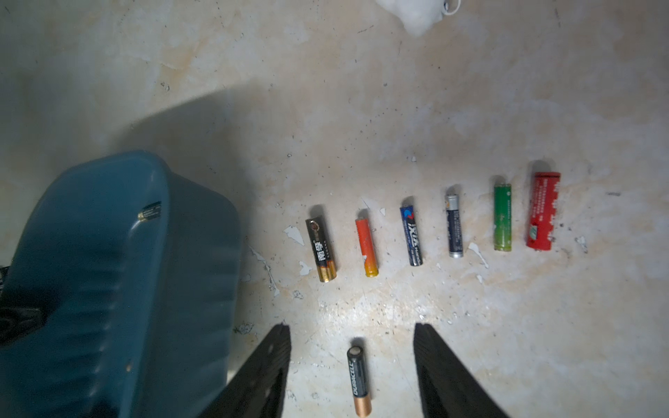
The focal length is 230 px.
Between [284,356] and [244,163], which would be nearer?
[284,356]

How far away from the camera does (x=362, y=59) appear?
17.8cm

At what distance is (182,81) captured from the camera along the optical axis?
8.35 inches

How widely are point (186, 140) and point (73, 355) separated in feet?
0.627

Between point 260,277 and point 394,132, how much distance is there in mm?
163

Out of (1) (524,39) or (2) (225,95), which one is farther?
(2) (225,95)

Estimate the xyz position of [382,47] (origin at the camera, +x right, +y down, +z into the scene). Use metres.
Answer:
(0.031, -0.109, 0.174)

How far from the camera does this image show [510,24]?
15.6 centimetres

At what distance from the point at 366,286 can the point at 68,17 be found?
1.243 ft

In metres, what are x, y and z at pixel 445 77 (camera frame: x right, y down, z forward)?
(0.074, -0.085, 0.167)

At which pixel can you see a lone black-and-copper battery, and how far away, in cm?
(359, 380), 18.7 cm

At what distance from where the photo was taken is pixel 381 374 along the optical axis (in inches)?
7.71

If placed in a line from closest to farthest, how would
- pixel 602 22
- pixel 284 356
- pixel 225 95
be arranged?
1. pixel 284 356
2. pixel 602 22
3. pixel 225 95

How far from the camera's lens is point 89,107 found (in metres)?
0.238

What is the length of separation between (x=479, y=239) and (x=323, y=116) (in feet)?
0.482

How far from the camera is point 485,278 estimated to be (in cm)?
17.2

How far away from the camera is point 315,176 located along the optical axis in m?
0.193

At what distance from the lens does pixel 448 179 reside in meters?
0.172
